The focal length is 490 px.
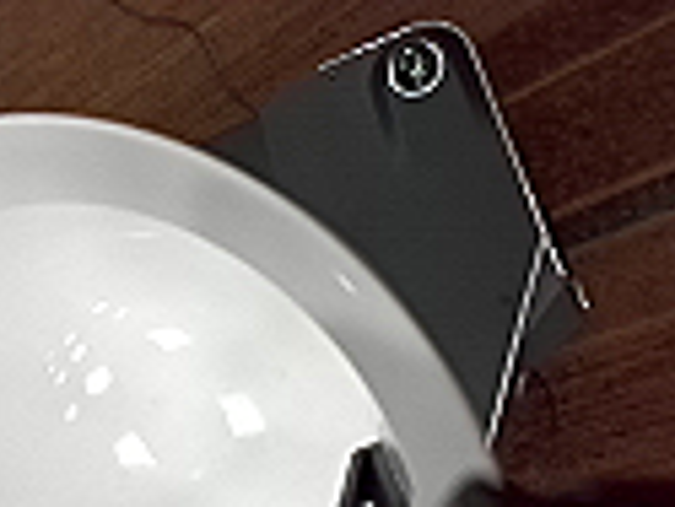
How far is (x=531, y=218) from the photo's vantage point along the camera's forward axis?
40.4 cm

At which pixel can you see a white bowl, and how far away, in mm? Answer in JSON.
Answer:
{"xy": [143, 337], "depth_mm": 172}

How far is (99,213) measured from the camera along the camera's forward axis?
0.15 m

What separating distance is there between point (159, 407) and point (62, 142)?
9.2 centimetres

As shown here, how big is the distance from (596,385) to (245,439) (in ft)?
1.94

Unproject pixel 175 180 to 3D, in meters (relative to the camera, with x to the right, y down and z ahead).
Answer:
(-0.047, -0.021, 0.140)

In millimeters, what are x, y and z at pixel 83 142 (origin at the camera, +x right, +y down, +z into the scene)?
(-72, -31, 138)

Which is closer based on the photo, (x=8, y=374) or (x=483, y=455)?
(x=483, y=455)

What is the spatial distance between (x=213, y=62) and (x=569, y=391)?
2.521 ft

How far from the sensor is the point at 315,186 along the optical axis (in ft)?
1.60

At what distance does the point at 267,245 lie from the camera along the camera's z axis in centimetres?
13.9

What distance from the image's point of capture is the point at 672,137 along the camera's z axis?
1.988 ft

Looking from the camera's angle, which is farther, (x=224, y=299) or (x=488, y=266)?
(x=488, y=266)

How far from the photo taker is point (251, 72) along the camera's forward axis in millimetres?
832

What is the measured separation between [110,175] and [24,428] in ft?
0.31

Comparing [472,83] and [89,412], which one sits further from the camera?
[472,83]

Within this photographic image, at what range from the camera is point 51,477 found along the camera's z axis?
165 mm

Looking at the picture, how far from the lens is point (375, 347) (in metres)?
0.13
